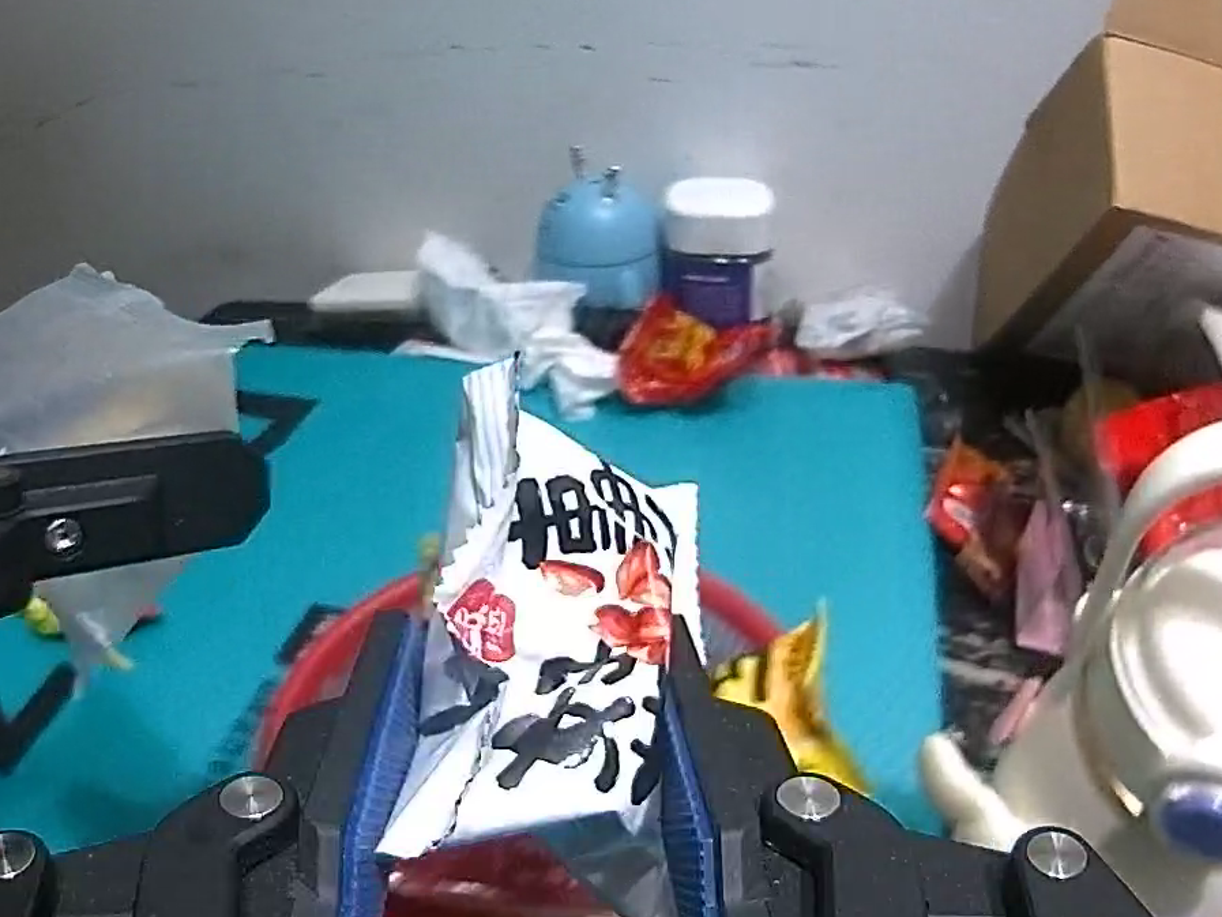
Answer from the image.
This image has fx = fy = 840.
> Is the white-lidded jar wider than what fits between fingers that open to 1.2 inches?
Yes
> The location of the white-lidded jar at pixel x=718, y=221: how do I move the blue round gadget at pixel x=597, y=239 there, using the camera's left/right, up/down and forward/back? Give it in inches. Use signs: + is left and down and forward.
-2.8, -0.3, -0.9
